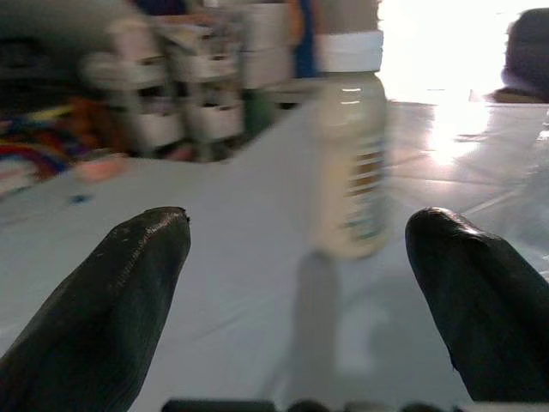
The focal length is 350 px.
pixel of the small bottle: 349,146
